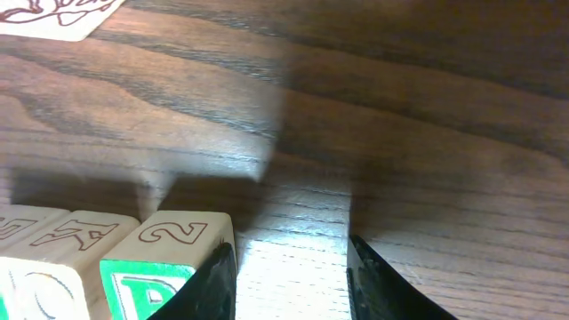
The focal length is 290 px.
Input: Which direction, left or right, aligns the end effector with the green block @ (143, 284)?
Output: left
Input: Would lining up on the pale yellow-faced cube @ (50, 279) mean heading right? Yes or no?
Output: No.
